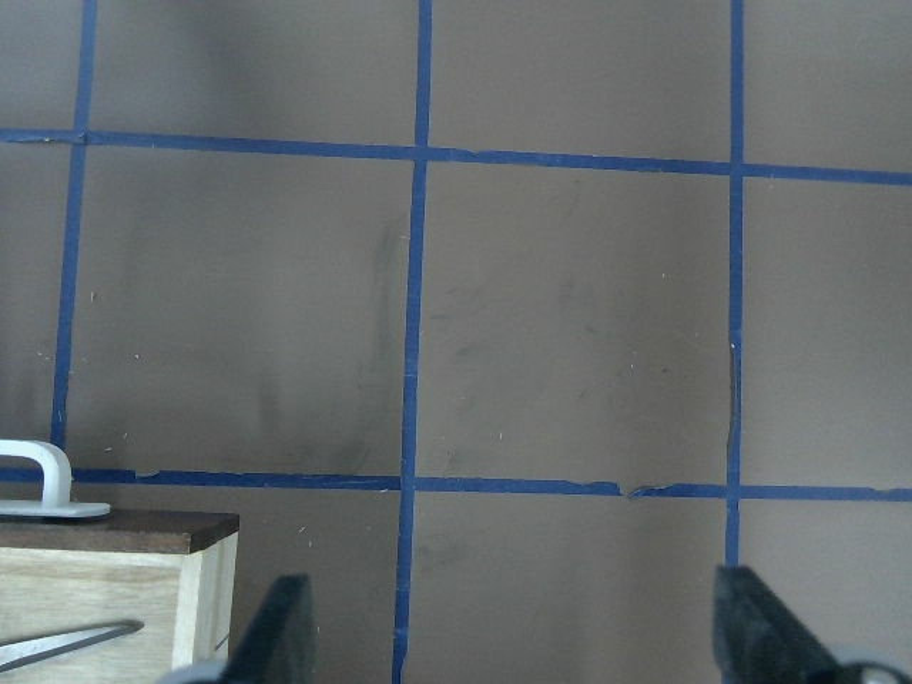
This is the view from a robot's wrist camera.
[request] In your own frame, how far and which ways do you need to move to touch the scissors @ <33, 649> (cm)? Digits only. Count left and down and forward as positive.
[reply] +23.0, +11.5, +16.0
